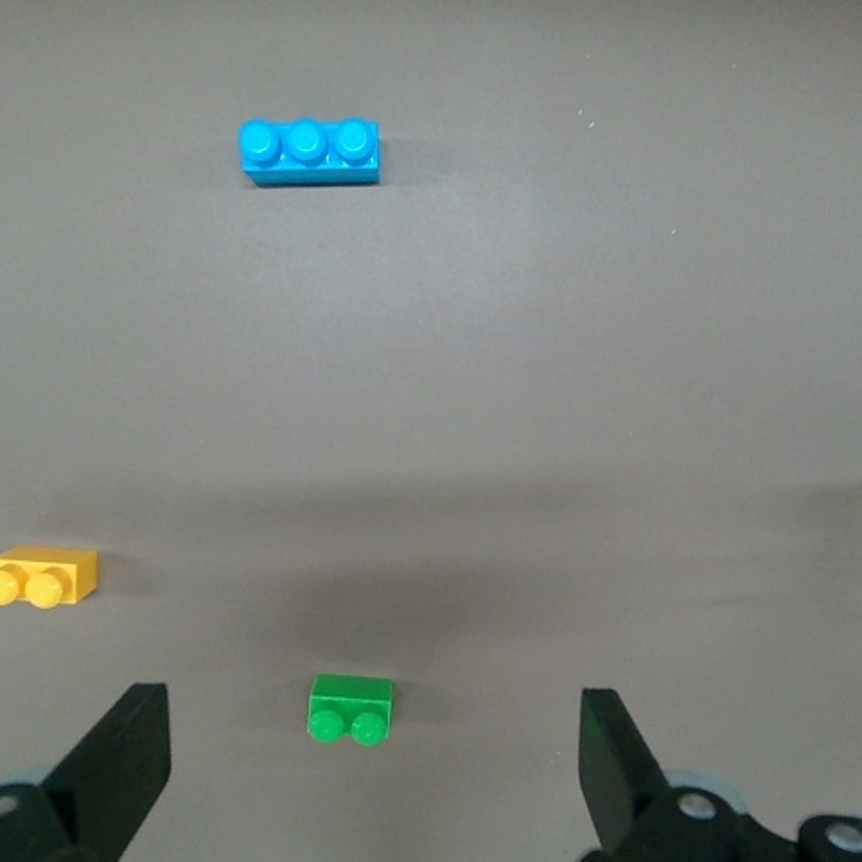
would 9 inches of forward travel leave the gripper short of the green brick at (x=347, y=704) Yes.
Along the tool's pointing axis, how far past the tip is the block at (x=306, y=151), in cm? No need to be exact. Looks like 32 centimeters.
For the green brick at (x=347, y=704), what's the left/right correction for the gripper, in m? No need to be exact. About 0.05 meters left, I think.
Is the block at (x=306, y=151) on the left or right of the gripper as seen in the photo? From what I can see, left.
